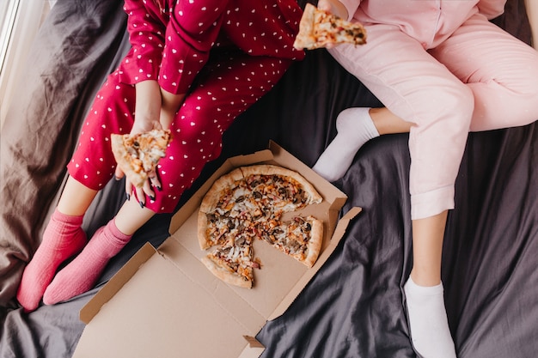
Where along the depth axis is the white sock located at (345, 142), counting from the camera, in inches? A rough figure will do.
64 inches.
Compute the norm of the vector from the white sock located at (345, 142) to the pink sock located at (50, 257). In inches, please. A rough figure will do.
29 inches.
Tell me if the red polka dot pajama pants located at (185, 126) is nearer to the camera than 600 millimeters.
No.
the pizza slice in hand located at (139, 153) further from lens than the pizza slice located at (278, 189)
No.
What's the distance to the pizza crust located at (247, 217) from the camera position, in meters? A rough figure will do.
1.63 meters.
